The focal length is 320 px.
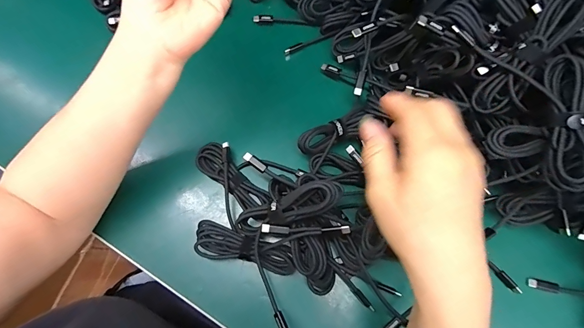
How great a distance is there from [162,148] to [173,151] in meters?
0.01

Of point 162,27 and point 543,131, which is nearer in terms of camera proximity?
point 162,27

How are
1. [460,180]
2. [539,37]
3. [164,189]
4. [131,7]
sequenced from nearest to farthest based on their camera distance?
[460,180]
[131,7]
[539,37]
[164,189]

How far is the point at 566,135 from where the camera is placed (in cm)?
25.7

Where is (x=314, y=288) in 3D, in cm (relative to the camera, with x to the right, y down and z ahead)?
(2.4, 12.8, 32.9)

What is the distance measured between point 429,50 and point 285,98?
7.40 inches

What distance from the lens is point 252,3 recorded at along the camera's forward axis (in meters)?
0.43

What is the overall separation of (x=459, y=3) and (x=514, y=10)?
0.05 meters

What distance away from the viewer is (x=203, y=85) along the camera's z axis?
440 mm

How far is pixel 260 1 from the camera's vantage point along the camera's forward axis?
0.43m

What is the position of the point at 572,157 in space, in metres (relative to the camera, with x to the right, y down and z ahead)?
(0.251, -0.006, 0.287)

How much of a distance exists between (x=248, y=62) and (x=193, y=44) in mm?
186

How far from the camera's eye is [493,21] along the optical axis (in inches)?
12.71

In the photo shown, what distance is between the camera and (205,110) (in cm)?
44.4

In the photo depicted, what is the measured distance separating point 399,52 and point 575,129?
184mm

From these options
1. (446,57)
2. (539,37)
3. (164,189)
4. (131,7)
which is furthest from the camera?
(164,189)

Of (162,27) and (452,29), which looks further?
(452,29)

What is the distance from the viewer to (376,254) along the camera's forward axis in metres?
0.30

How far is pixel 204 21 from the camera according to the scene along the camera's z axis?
0.26m

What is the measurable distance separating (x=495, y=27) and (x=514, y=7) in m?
0.03

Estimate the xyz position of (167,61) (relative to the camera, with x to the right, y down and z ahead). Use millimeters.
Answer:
(-100, -82, 257)

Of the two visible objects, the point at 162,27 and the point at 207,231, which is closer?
the point at 162,27

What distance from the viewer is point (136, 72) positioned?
0.836ft
